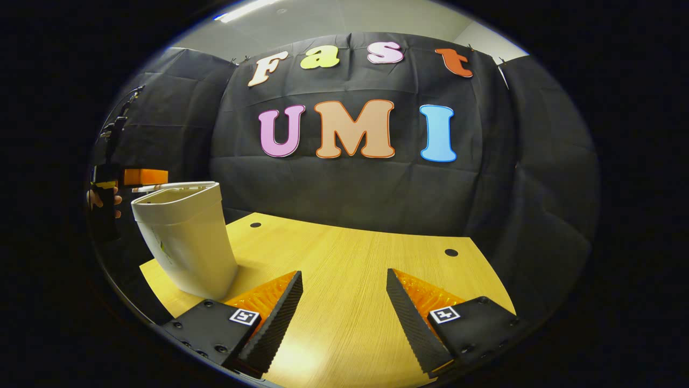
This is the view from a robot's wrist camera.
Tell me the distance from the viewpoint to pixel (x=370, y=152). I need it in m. 0.687 m
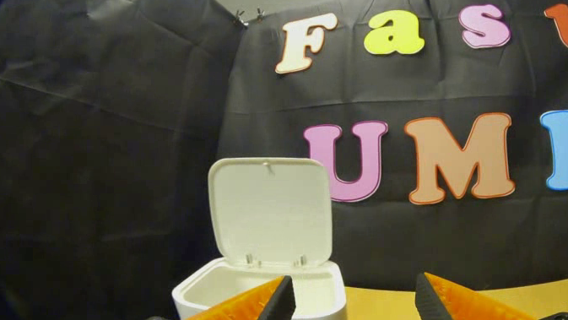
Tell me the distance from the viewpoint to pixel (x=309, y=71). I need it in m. 0.997 m
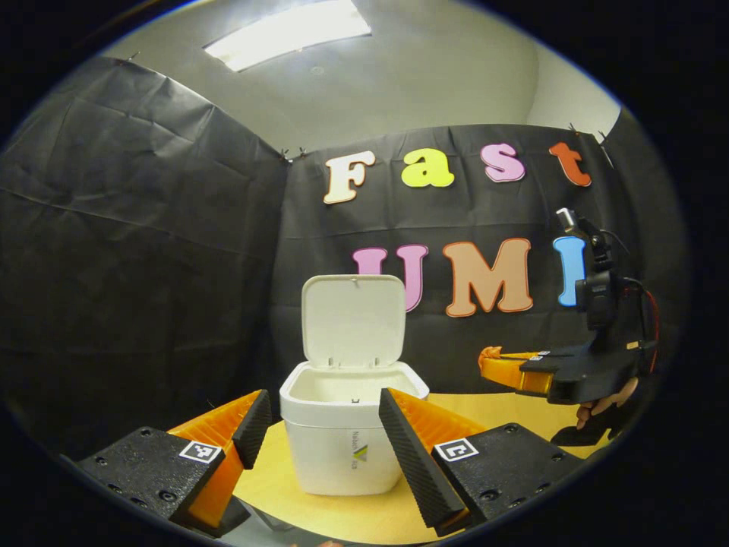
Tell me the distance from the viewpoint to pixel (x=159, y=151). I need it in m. 0.402 m
